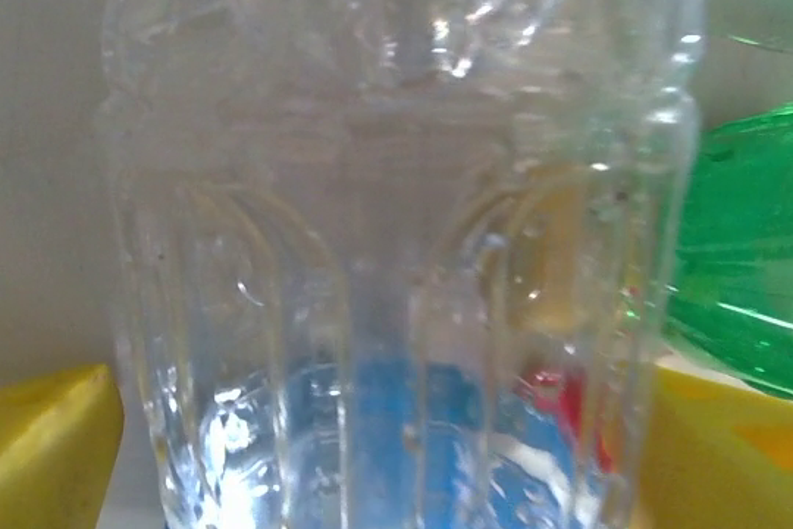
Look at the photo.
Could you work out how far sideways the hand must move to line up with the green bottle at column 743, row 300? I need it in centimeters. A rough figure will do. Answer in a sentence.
I need to move sideways to line up with the green bottle at column 743, row 300, and the move is 7 cm right.
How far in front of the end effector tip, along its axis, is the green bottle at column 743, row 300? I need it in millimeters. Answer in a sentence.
The approach-axis offset between the TCP and the green bottle at column 743, row 300 is 14 mm.
